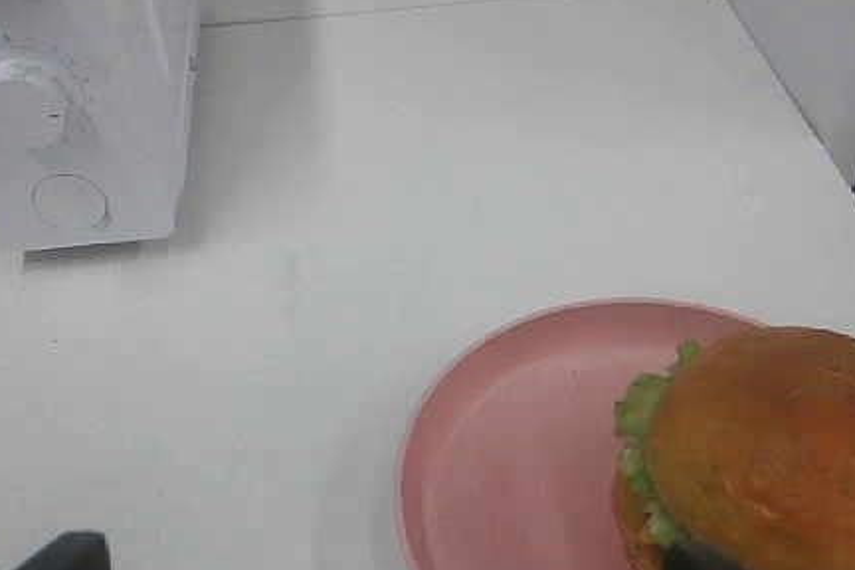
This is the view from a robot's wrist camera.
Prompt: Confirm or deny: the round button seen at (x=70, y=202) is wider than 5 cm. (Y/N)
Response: N

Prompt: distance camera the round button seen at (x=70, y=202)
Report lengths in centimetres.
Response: 49.5 cm

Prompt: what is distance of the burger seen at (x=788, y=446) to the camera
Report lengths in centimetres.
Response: 32.0 cm

